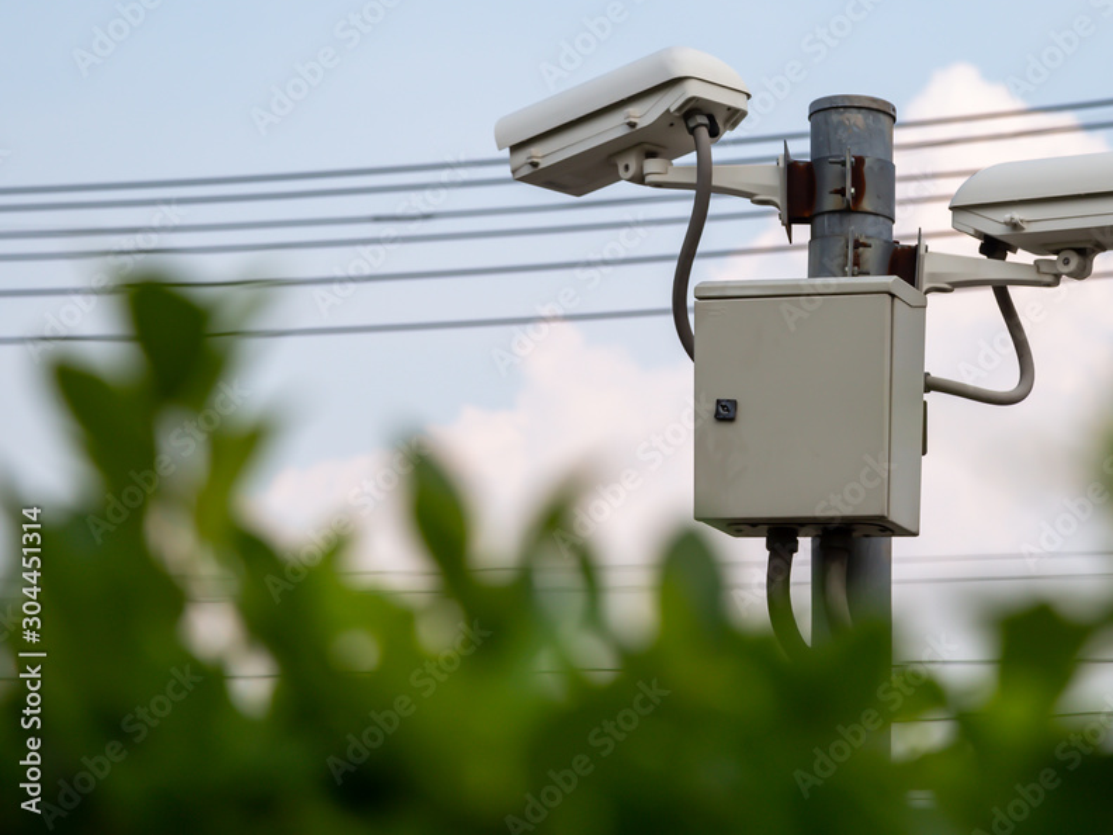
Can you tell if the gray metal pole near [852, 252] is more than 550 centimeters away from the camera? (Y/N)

N

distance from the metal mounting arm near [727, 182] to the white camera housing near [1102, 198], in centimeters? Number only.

50.2

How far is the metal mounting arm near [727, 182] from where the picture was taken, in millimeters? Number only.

3320

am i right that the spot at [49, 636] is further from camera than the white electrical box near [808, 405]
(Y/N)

N

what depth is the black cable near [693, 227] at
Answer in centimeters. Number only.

324.5

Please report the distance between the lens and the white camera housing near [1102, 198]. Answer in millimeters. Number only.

3272

